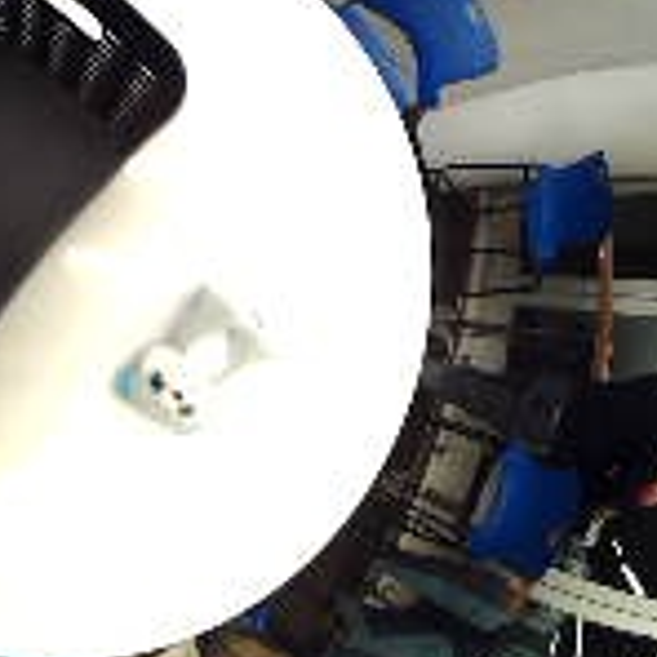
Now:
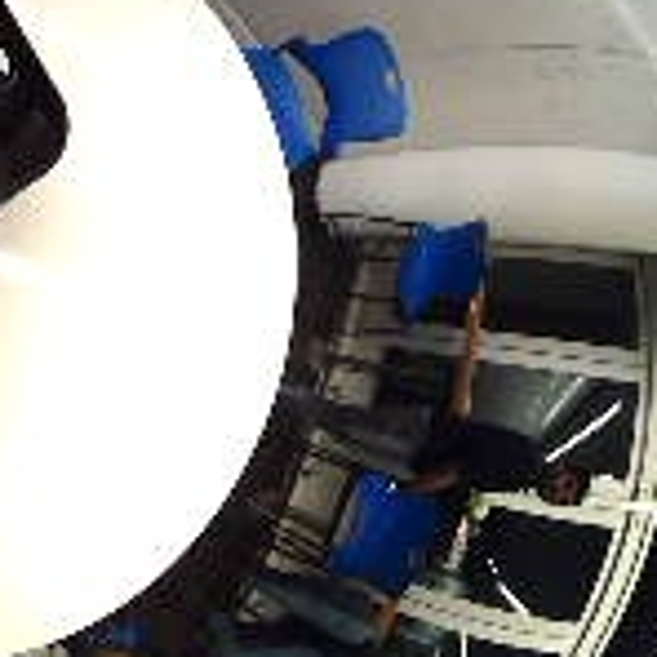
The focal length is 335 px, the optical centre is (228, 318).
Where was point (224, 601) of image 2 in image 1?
[352, 586]
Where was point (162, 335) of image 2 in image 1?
[302, 303]
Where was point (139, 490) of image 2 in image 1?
[287, 475]
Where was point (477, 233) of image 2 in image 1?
[595, 167]
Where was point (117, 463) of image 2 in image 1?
[264, 447]
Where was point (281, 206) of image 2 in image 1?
[402, 152]
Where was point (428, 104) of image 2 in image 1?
[512, 34]
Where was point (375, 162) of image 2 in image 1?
[472, 104]
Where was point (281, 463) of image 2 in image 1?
[418, 440]
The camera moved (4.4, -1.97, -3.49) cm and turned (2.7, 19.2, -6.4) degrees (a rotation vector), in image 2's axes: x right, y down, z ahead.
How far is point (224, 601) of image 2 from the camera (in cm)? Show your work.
In image 1: (352, 586)
Lens distortion: too large to triangulate
Depth by eye: about 187.1 cm
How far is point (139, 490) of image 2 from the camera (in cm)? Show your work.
In image 1: (287, 475)
Lens distortion: too large to triangulate
Depth by eye: about 45.5 cm
